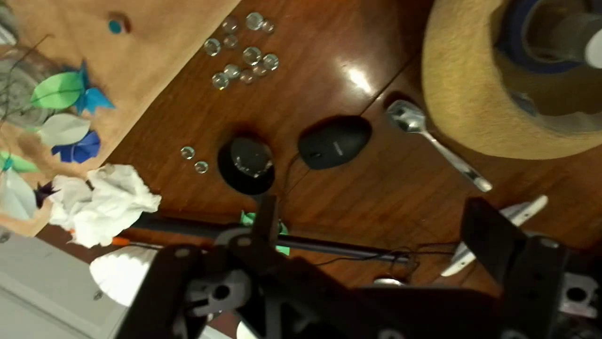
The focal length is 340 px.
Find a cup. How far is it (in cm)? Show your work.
Location: (247, 181)
Edges: (238, 137), (253, 196)
Apparent size = sqrt((253 - 238)^2 + (196 - 137)^2) = 61 px
Physical size ≈ 9.0 cm
Depth = focal length * physical size / apparent size = 340 * 9.0 / 61 = 50.2 cm
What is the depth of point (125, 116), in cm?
49.4
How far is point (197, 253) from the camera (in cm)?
10.7
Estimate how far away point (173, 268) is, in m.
0.099
